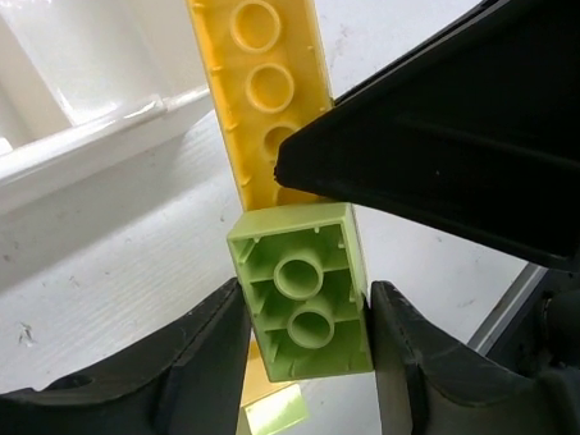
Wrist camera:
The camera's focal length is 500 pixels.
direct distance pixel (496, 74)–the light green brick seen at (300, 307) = 7.7 centimeters
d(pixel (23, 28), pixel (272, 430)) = 22.9 centimeters
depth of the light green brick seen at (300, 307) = 13.7 centimeters
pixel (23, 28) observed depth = 25.7 centimeters
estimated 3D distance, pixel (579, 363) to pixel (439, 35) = 33.0 centimeters
